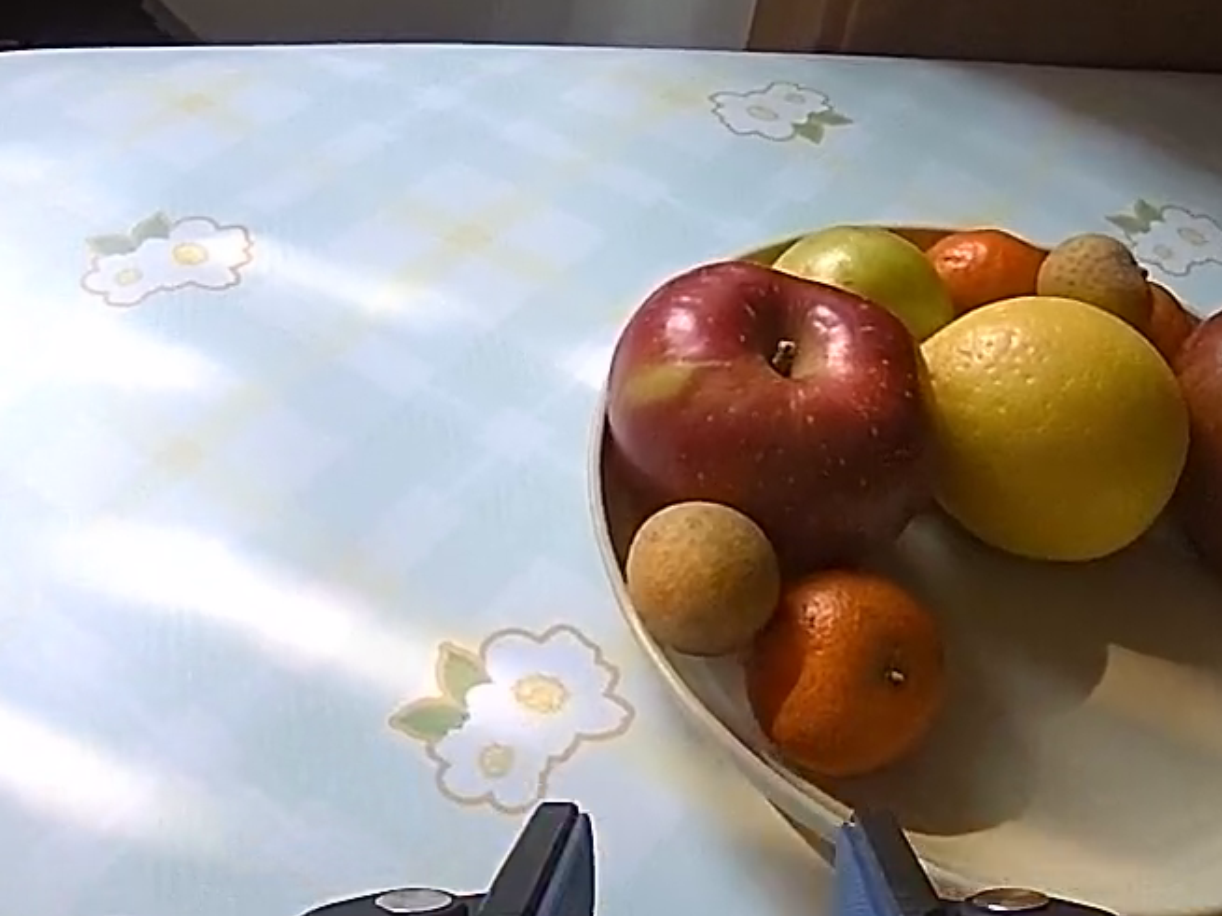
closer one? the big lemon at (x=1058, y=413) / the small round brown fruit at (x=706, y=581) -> the small round brown fruit
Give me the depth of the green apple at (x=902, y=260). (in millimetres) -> 319 millimetres
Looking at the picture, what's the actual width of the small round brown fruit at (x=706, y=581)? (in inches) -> 1.1 inches
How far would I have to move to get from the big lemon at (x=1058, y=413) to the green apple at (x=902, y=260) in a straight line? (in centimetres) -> 5.9 centimetres
